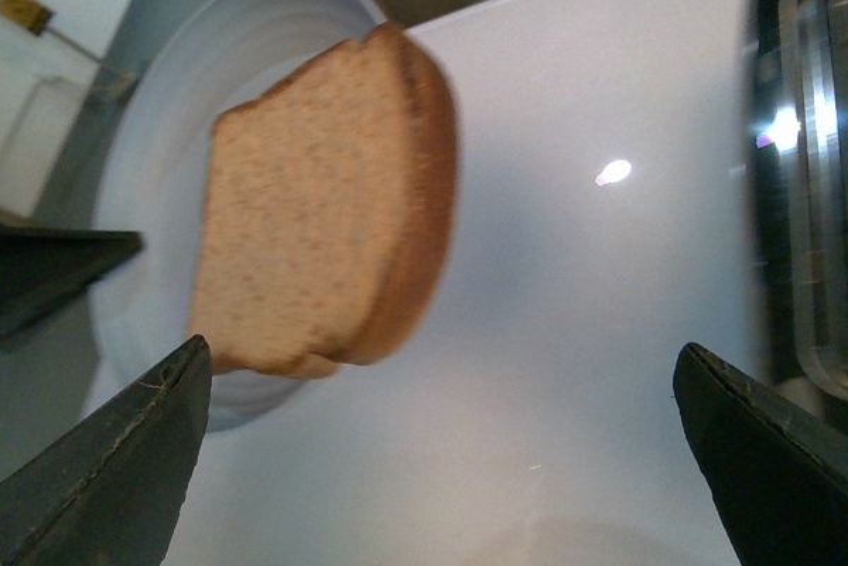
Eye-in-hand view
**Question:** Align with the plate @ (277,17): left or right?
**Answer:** Left.

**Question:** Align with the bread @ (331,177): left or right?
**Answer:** Left.

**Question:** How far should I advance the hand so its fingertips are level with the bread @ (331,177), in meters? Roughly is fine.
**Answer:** 0.08 m.

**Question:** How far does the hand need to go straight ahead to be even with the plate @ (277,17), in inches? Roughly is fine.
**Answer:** 8 in.

